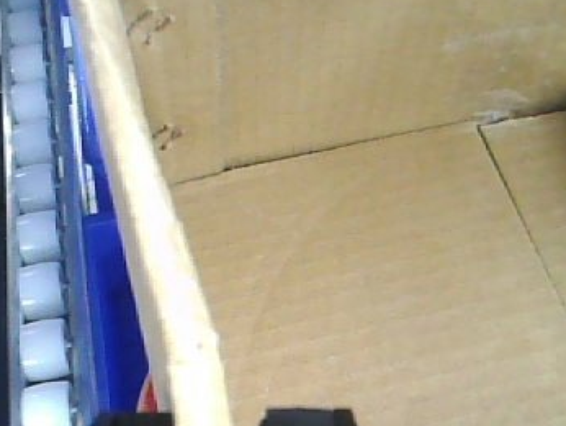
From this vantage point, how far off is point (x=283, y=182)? 349 millimeters
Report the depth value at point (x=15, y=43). 525 millimeters
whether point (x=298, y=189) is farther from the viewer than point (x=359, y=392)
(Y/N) Y
